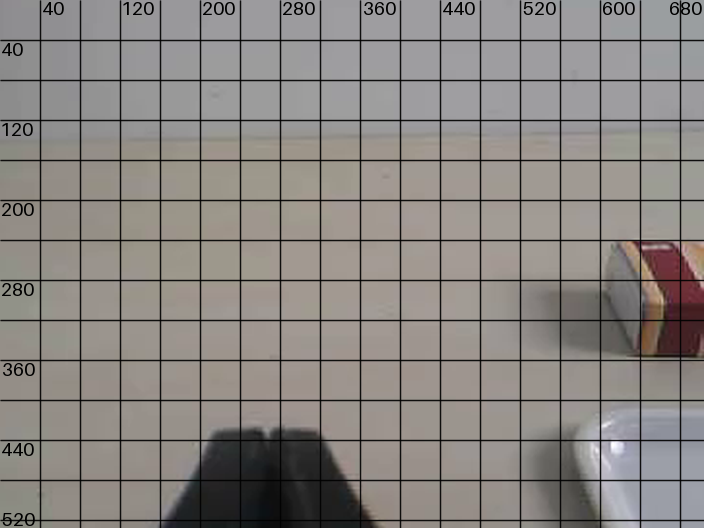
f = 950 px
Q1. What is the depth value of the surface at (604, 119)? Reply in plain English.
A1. Somewhere near 69.0 cm.

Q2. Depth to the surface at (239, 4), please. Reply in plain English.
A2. The depth is 61.4 cm.

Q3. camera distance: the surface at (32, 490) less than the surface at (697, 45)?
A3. yes

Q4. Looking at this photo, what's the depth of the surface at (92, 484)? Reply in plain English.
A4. Maybe 37.7 cm.

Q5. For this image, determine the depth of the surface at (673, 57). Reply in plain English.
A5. It's 66.8 cm away.

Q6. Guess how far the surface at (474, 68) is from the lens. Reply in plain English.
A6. Somewhere near 65.8 cm.

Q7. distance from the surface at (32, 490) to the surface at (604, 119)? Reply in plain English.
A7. That's roughly 47.8 cm.

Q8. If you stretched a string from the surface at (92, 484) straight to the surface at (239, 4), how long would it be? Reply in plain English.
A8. Straight line: 35.1 cm.

